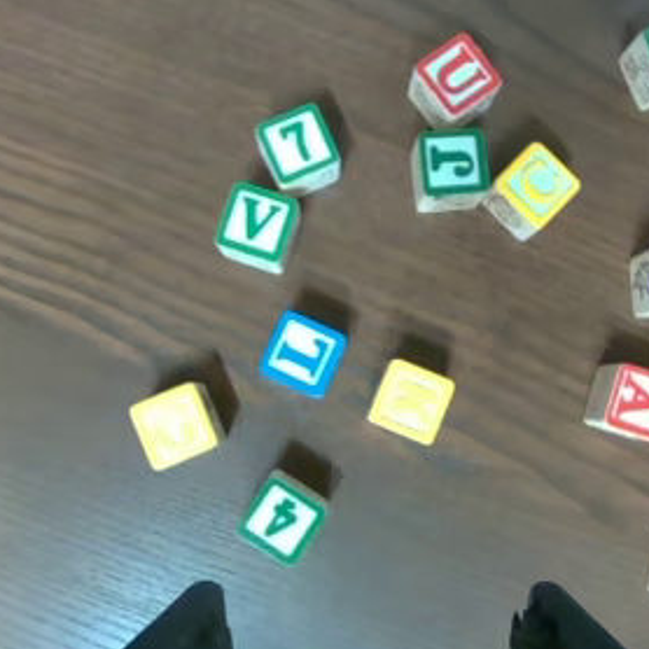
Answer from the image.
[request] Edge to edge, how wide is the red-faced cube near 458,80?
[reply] 1.4 in
